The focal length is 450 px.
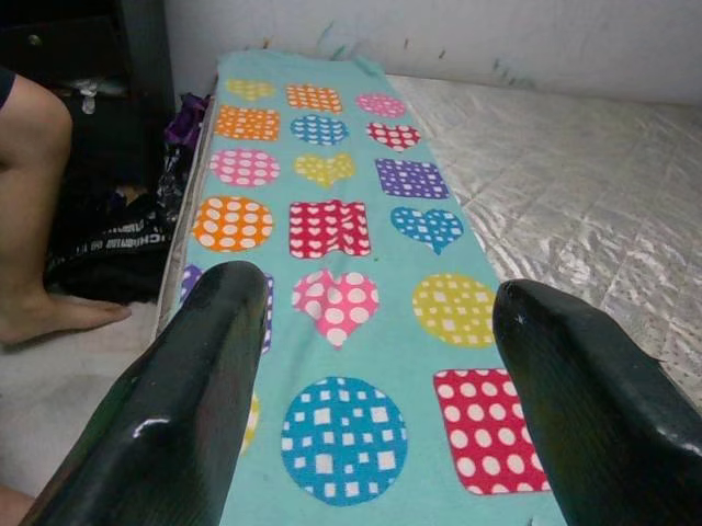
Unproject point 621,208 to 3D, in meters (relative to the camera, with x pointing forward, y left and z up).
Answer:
(0.896, -0.545, 0.106)

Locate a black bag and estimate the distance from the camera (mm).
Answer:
[104, 258], 998 mm

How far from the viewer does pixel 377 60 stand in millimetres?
1314

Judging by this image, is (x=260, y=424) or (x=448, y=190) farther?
(x=448, y=190)

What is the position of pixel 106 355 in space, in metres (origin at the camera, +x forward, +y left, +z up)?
(0.937, 0.521, -0.200)

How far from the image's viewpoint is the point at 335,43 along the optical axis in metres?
1.267

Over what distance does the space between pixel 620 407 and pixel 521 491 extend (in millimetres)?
442

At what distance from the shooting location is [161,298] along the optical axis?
0.577 metres

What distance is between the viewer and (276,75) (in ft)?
3.676

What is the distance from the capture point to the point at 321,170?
82.6 centimetres

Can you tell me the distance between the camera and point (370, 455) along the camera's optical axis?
43.5 centimetres

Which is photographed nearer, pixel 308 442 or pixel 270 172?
pixel 308 442

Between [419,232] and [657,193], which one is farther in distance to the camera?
[657,193]

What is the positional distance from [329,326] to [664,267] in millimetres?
604

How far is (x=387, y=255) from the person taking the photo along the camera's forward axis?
67.2cm

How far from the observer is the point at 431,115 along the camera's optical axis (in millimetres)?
1120

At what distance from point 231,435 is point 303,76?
118.8 centimetres

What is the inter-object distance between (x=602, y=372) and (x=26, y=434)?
3.352 ft
